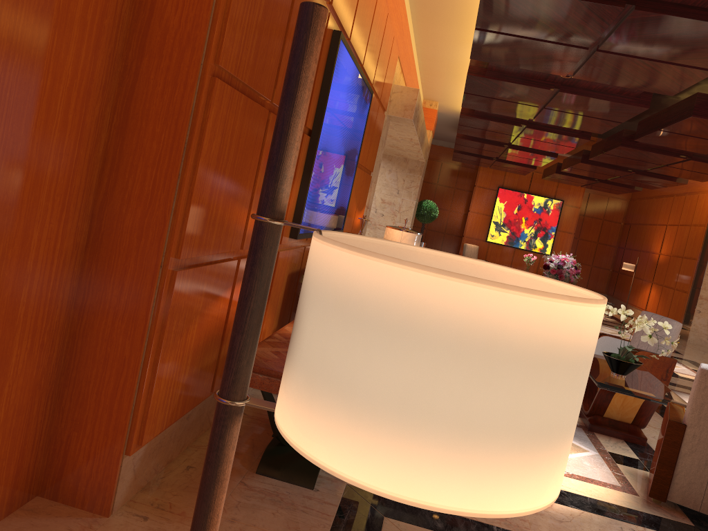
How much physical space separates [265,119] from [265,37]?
0.44m

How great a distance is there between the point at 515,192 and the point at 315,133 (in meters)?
15.4

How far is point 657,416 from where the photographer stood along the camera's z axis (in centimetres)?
624

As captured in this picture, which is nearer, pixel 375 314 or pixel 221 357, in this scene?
pixel 375 314

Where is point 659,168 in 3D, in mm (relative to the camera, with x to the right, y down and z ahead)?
(5651, -1342, 11316)

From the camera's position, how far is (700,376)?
3.73 metres

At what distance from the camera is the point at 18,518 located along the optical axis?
2368 millimetres

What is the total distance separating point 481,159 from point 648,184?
4.12 meters

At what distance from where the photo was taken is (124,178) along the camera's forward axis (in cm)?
244

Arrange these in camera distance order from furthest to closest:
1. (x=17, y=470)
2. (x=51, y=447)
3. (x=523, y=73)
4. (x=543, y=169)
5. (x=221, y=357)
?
(x=543, y=169) > (x=523, y=73) > (x=221, y=357) > (x=51, y=447) > (x=17, y=470)

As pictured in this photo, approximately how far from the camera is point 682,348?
1245cm

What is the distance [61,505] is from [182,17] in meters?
2.03

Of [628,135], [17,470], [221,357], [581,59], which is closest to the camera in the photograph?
[17,470]

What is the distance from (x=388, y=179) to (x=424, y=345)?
14.2 metres

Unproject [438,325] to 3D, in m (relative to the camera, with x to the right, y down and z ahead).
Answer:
(0.07, 0.07, 0.49)

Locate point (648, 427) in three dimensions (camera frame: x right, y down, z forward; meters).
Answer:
(2.75, 1.75, 5.73)

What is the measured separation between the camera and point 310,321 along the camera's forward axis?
0.56 meters

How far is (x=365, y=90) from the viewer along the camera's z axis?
18.6 ft

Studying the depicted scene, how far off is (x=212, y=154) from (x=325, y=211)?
254 centimetres

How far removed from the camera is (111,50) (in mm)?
2354

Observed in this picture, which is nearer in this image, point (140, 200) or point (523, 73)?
point (140, 200)

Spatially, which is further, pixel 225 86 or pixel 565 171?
pixel 565 171

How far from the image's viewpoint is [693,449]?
378 centimetres
